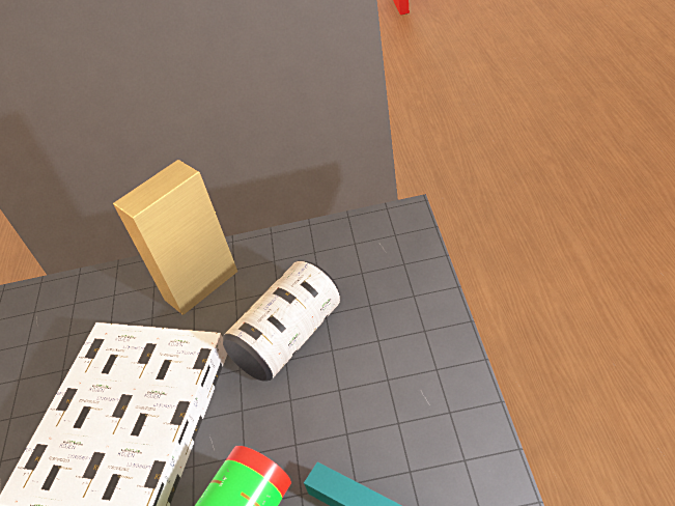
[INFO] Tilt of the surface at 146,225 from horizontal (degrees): 90°
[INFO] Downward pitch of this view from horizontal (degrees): 45°
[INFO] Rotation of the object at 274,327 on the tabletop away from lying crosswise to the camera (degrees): 53°
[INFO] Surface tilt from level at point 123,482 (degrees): 0°
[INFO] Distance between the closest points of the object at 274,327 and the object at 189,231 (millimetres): 87 mm
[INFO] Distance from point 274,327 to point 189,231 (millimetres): 151 mm
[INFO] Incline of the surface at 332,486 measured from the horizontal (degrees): 0°
